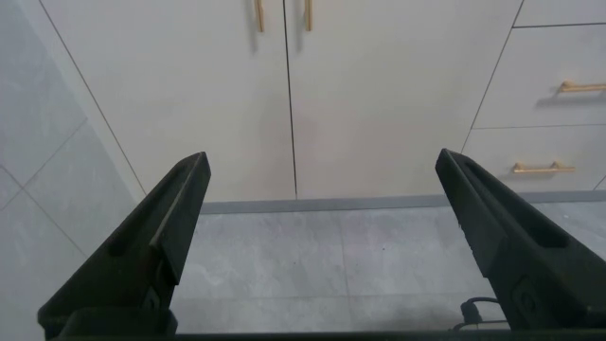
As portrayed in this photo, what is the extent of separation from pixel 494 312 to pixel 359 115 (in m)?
0.59

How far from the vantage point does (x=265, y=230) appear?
95.7 centimetres

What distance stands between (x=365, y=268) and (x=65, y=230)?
0.71 m

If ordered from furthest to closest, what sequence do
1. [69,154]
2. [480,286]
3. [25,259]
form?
[480,286]
[69,154]
[25,259]

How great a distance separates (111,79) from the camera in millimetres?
608

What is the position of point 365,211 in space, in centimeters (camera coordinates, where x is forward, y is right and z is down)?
(99.3, 20.6, 11.7)

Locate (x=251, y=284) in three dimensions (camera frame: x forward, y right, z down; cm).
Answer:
(84.3, -13.8, 30.0)

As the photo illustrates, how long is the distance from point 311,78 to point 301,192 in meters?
0.35

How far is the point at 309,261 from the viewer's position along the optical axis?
2.906 ft

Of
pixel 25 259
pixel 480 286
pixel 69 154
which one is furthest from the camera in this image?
pixel 480 286

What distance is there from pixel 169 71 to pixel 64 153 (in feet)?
0.85

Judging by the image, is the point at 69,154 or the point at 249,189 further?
the point at 249,189

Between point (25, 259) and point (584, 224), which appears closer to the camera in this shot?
point (25, 259)

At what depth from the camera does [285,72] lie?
2.035 feet

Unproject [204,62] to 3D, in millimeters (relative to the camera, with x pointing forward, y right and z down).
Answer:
(598, -189, -219)

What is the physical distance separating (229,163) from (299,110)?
0.770 ft

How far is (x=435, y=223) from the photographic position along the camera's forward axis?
95.8cm

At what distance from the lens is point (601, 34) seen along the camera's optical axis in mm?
598

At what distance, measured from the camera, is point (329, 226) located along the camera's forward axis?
960 mm

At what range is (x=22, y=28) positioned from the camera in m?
0.52

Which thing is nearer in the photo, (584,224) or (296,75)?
(296,75)

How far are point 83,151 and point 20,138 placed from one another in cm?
15.0

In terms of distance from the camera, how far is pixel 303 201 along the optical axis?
96.3cm
